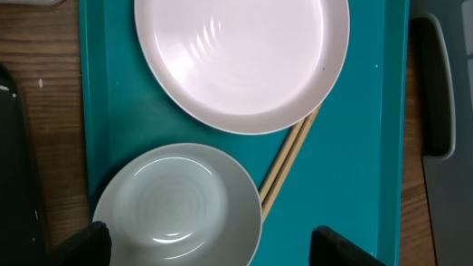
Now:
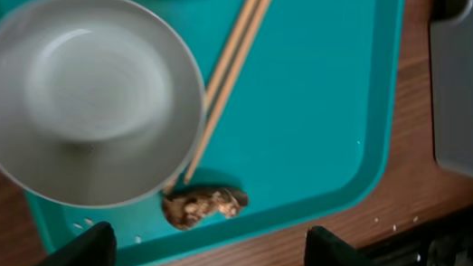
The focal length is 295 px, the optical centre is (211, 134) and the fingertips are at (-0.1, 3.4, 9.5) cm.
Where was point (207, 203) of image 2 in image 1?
out of view
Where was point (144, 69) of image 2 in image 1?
[206, 188]
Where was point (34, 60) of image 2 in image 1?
[128, 180]
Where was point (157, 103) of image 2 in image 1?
[212, 216]
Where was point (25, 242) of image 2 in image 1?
out of view
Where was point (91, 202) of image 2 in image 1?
out of view
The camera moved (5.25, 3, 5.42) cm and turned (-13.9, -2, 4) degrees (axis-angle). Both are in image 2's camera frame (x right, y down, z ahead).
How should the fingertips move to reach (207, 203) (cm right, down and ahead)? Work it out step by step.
In image 1: out of view, so can't triangulate
Depth by eye: about 22.7 cm
Right of the camera = (x - centre x) * depth / focal length = (207 - 211) * 22.7 / 295 = -0.3 cm
Down from the camera = (y - centre y) * depth / focal length = (203 - 134) * 22.7 / 295 = 5.3 cm
From the fingertips = (right, down, depth) - fingertips = (-0.3, 5.3, 22.7) - (-0.1, 3.4, 9.5) = (-0.2, 1.9, 13.2) cm
If I closed now, would that point be between the fingertips? no
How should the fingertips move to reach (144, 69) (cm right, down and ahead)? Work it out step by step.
In image 1: (206, 188)
Lens distortion: small
Corrected for the turn = (206, 188) rotated by (13.9, 2, -4) degrees = (218, 116)
Shift in x = 218 - 144 = 74 px
Pixels from centre = 218 - 211 = 7 px
Depth = (focal length * move right - pixels from centre * move ahead) / shift = (295 * 5.25 - 7 * 5.42) / 74 = (1548.75 - 37.94) / 74 = 1510.81 / 74 = 20.4 cm
Right of the camera = (x - centre x) * depth / focal length = (144 - 211) * 20.4 / 295 = -4.6 cm
Down from the camera = (y - centre y) * depth / focal length = (69 - 134) * 20.4 / 295 = -4.5 cm
From the fingertips = (right, down, depth) - fingertips = (-4.6, -4.5, 20.4) - (-0.1, 3.4, 9.5) = (-4.5, -7.9, 10.9) cm
If I closed now, would that point be between the fingertips? no
